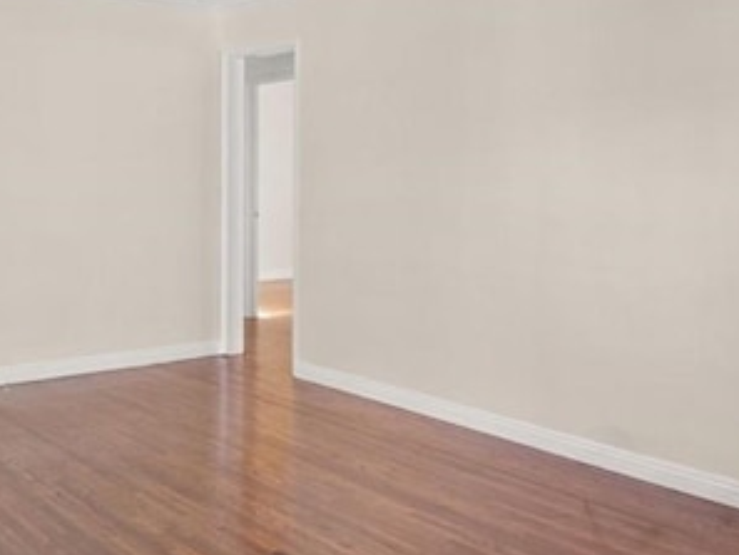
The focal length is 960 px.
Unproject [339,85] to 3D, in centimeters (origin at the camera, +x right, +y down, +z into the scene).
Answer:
(-19, -115, 580)

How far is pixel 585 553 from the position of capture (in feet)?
11.3

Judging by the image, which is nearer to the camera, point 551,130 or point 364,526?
point 364,526

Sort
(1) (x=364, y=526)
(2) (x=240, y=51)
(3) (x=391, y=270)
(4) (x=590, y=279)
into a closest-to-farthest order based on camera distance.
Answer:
(1) (x=364, y=526) < (4) (x=590, y=279) < (3) (x=391, y=270) < (2) (x=240, y=51)

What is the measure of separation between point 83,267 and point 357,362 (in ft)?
6.19

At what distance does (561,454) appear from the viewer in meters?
4.62

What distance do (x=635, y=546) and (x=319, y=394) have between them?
2587mm

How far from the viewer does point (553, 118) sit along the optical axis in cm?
463

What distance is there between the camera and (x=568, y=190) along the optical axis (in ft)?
15.0

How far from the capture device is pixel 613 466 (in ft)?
14.5

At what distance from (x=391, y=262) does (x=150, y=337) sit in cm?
194

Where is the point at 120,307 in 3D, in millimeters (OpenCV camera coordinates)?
(-1662, 199, 6315)

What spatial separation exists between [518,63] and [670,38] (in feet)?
2.73

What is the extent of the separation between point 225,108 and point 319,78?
1.07 meters

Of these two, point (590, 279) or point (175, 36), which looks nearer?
point (590, 279)

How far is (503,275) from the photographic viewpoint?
4.91m

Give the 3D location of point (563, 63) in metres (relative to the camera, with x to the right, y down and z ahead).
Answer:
(0.89, -0.99, 4.56)

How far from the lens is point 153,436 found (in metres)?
4.72

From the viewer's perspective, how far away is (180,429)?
4.87 meters

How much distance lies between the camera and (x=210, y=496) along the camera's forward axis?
3.88m

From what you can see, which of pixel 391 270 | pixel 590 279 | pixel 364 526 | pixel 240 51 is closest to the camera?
pixel 364 526

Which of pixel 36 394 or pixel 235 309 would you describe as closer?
pixel 36 394

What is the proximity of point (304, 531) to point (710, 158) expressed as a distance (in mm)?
2194
